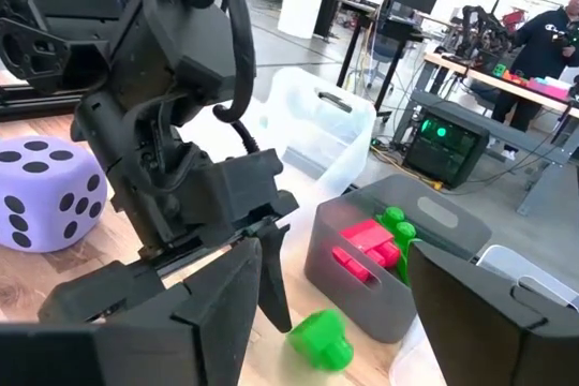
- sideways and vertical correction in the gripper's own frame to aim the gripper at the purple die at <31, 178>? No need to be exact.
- 23 centimetres to the left and 3 centimetres down
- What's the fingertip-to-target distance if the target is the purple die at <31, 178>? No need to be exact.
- 28 centimetres
